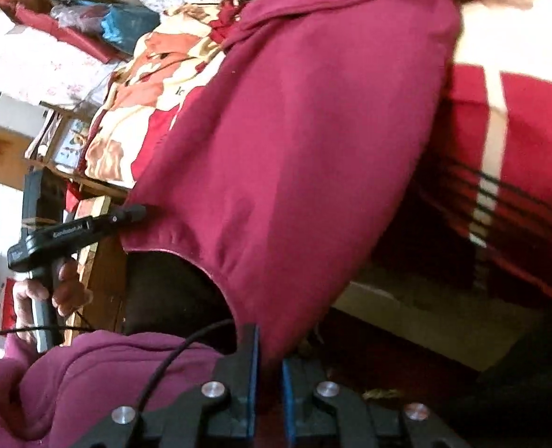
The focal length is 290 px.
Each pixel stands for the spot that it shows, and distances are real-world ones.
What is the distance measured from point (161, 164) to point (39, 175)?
151 millimetres

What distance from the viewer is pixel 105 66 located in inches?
47.35

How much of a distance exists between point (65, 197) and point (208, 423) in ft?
1.221

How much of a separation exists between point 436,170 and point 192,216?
229 millimetres

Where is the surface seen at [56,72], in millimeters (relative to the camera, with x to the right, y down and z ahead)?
(-1210, -917, 1113)

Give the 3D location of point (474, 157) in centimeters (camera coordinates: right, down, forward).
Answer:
(11.4, -4.2, 13.5)

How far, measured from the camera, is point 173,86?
1.874 feet

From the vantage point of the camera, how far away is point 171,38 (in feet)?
2.003

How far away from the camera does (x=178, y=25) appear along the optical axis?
619 mm

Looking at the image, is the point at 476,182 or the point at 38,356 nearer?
the point at 476,182

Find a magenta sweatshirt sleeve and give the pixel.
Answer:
[18, 412]

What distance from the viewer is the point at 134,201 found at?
0.321 m

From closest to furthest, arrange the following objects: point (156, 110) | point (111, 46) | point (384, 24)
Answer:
point (384, 24) → point (156, 110) → point (111, 46)

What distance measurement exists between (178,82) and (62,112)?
121.6cm

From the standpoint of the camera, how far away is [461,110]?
5.38 inches

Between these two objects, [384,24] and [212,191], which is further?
[212,191]

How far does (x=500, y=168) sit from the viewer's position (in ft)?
0.404

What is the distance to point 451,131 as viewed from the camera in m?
0.144
